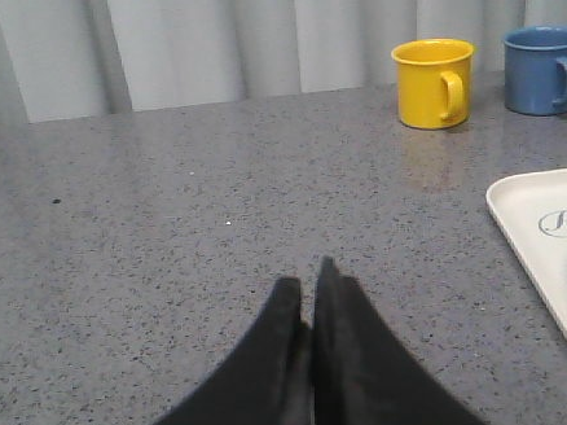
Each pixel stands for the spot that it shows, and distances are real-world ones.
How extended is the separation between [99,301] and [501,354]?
0.826 feet

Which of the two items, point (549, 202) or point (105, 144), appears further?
point (105, 144)

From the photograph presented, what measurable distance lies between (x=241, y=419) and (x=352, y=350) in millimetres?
22

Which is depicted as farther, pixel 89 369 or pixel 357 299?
pixel 89 369

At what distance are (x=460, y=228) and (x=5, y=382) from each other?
29.9 centimetres

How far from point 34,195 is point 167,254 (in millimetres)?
189

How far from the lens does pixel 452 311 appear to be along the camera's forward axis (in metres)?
0.37

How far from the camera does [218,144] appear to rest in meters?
0.64

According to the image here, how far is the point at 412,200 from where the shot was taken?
488 millimetres

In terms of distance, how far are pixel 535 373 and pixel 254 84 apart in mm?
515

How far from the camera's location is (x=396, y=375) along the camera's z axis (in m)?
0.08

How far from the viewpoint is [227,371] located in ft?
0.29

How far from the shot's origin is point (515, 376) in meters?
0.32

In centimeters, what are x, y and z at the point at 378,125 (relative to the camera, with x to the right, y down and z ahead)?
(9.6, -8.8, 63.0)

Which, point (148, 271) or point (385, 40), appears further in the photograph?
point (385, 40)

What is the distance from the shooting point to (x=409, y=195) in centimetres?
49.5

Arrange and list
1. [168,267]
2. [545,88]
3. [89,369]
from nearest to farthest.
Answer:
[89,369]
[168,267]
[545,88]

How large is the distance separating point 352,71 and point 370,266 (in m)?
0.38

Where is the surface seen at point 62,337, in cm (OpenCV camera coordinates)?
(-13.2, 7.4, 39.7)

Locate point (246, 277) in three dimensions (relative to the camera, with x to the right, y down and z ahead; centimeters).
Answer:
(-2.4, 4.3, 42.5)

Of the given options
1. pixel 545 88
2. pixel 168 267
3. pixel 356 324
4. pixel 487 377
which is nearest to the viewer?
pixel 356 324

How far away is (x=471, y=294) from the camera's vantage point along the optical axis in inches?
14.91

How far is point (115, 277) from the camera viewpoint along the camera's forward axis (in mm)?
446
